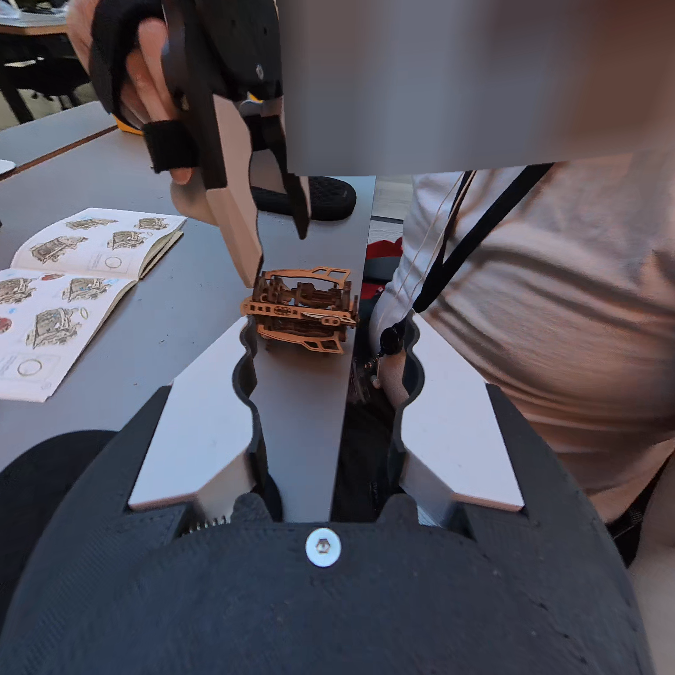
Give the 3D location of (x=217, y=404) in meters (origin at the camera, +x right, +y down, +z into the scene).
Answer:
(-0.034, 0.019, 0.082)

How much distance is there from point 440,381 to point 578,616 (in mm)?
54

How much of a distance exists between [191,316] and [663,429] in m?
0.422

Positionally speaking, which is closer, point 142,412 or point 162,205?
point 142,412

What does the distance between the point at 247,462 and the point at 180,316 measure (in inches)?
10.99

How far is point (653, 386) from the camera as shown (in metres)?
0.214

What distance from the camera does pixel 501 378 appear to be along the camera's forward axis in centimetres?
25.2

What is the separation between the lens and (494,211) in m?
0.233

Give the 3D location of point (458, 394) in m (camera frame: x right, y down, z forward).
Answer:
(0.035, 0.017, 0.086)

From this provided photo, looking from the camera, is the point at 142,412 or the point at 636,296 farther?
the point at 636,296

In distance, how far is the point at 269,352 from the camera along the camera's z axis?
0.931 ft

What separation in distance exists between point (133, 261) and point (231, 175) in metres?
0.250

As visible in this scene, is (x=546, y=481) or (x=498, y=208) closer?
(x=546, y=481)

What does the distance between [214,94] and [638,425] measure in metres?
0.360

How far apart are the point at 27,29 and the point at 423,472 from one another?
8.927 ft

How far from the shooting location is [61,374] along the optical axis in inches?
9.67

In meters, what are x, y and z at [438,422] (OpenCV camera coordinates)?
(0.026, 0.022, 0.078)

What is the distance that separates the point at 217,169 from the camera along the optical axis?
0.501 ft

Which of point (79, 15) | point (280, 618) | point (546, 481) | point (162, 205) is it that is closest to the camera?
point (280, 618)

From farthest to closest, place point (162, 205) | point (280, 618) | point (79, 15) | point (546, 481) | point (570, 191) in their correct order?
point (162, 205) → point (570, 191) → point (79, 15) → point (546, 481) → point (280, 618)

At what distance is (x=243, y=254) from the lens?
186 mm

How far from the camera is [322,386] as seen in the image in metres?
0.265

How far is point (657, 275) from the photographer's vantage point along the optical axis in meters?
0.184
